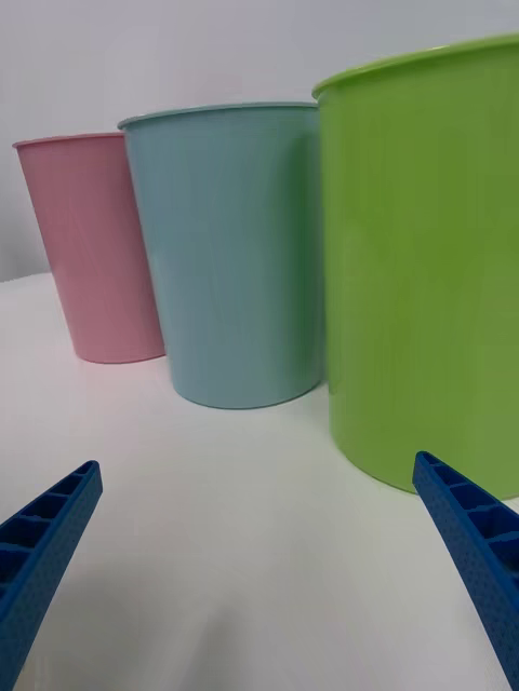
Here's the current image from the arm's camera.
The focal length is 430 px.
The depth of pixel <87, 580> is 0.214 metres.
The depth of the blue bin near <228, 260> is 0.305 metres.
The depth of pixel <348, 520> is 0.238 metres.
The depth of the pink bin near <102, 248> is 0.409 metres.
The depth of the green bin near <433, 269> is 0.197 metres.
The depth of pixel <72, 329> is 0.470 metres.
